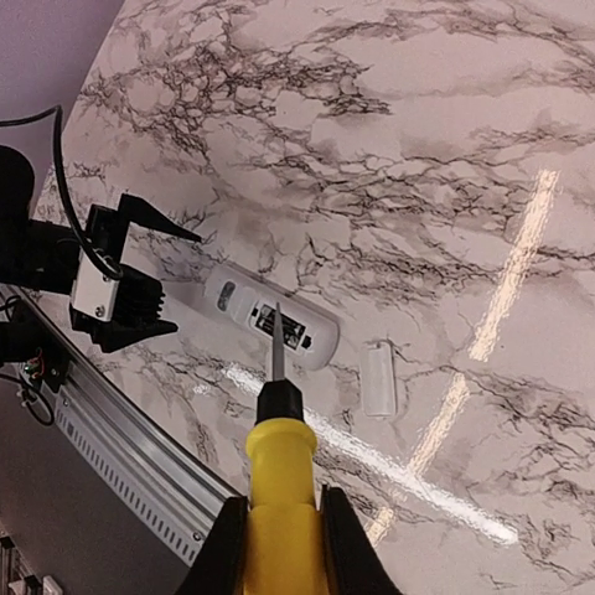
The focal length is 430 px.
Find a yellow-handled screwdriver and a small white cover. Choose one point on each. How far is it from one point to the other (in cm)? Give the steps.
Yellow-handled screwdriver: pixel (280, 459), depth ≈ 9.4 cm
Small white cover: pixel (379, 377), depth ≈ 32.9 cm
Gap in the image plane ≈ 8.8 cm
Depth gap = 32.9 - 9.4 = 23.5 cm
Straight-line distance = sqrt(gap in the image plane^2 + depth gap^2) = sqrt(8.8^2 + 23.5^2) = 25.1 cm
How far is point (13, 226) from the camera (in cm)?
23.9
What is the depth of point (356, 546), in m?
0.067
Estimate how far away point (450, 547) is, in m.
0.283
